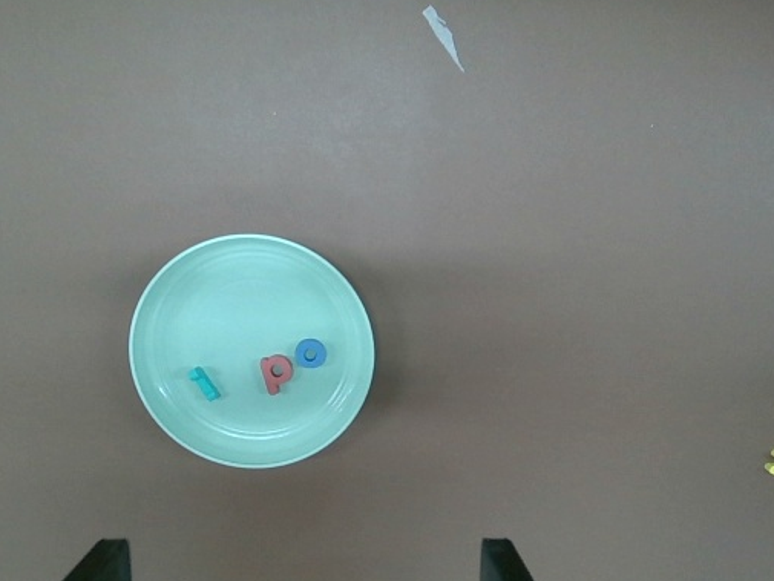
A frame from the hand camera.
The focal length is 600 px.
Judging by the image, how wide do you think the green plate located at <236, 301> is? Roughly is fine.
199 mm

